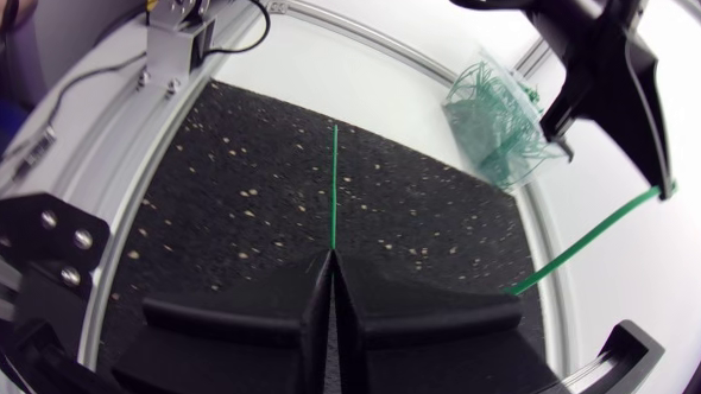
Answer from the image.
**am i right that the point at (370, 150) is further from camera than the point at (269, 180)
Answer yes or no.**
yes

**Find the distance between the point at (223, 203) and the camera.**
21.7 cm

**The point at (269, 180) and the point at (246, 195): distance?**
2.8 cm

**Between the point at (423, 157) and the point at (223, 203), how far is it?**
29.0 cm

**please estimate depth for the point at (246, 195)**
23.2 cm

